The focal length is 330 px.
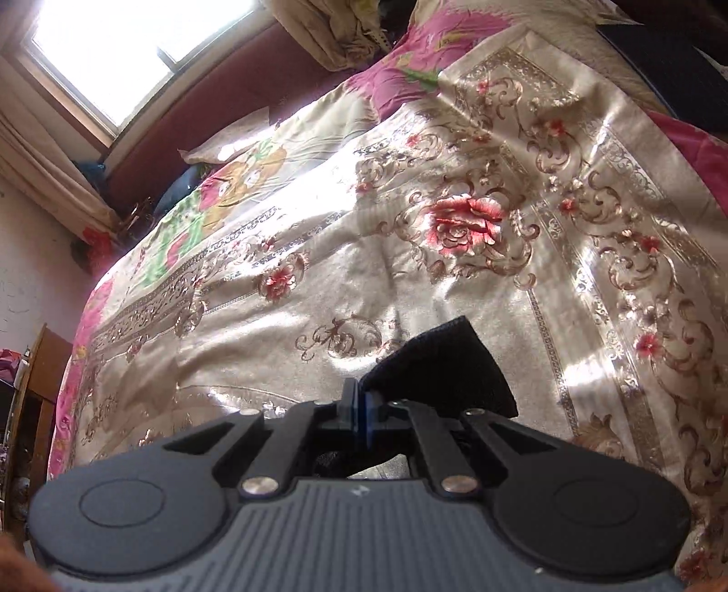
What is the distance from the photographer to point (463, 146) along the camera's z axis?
1.299ft

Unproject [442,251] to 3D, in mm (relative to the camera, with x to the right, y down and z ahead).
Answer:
(92, -57, 359)

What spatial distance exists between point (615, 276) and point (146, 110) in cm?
230.4

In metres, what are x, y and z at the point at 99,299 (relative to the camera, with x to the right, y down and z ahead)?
(-1.023, -0.020, 1.065)

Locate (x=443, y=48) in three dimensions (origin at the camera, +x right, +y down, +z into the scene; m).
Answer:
(0.141, -0.420, 0.428)

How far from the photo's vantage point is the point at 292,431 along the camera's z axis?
0.258 ft

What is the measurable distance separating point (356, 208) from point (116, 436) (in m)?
0.628

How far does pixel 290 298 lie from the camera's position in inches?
17.70

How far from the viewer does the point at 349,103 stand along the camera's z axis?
0.700 m

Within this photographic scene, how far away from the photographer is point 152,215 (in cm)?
170.6

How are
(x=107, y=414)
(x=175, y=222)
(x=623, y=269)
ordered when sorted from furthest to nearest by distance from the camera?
1. (x=175, y=222)
2. (x=107, y=414)
3. (x=623, y=269)

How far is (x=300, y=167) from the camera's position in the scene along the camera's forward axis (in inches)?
24.18

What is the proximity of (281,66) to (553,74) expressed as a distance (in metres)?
1.644

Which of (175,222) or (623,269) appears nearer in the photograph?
(623,269)

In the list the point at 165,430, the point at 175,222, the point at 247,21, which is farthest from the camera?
the point at 247,21

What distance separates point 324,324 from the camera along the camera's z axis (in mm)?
398

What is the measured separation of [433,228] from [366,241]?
0.285 ft

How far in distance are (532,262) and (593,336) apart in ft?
0.328

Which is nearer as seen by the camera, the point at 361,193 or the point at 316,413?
the point at 316,413

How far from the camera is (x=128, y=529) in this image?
0.118 ft

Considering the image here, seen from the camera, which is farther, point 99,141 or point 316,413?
point 99,141

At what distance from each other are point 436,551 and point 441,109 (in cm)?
53.4

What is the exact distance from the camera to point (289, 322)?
43.0cm
